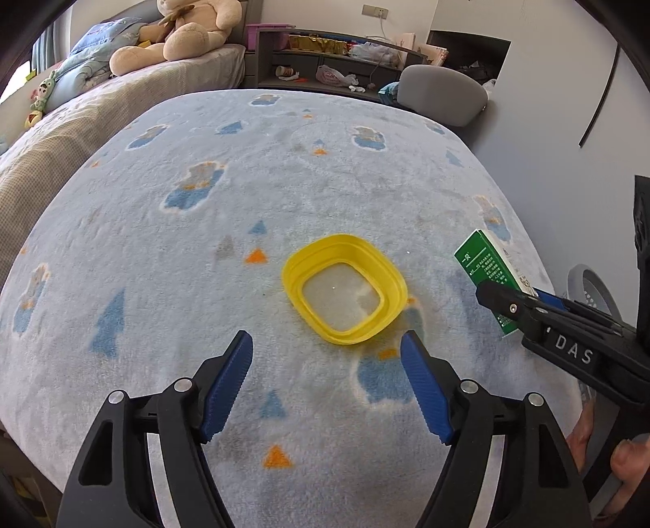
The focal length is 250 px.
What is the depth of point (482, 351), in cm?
15.6
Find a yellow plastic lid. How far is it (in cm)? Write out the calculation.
Location: (350, 250)
Endpoints: (309, 244), (380, 330)
Apparent size = sqrt((380 - 309)^2 + (330 - 244)^2) = 112 px
Physical size ≈ 7.2 cm
Distance = focal length * physical size / apparent size = 250 * 7.2 / 112 = 16.1 cm
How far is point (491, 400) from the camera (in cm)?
6.3
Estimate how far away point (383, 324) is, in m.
0.15
